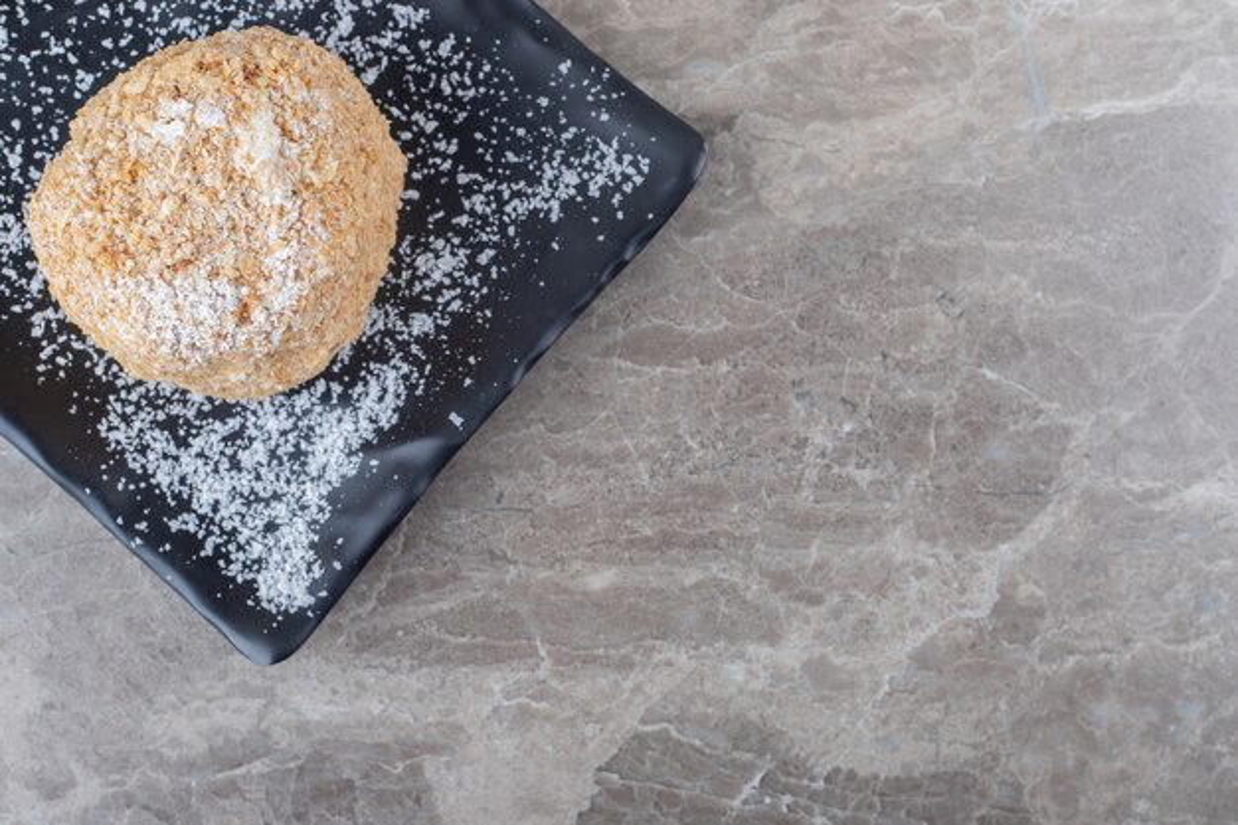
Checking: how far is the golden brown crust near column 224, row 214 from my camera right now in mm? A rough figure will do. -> I'd estimate 367 millimetres.
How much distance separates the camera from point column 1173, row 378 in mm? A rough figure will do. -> Its depth is about 436 millimetres.
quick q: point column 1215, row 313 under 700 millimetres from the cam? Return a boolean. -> true
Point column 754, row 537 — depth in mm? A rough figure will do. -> Around 439 millimetres.
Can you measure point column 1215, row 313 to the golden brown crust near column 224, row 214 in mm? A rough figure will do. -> About 220 millimetres apart.
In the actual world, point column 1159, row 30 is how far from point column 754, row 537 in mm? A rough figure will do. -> I'd say 145 millimetres.
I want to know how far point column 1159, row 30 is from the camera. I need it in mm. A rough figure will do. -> Estimated at 434 millimetres.
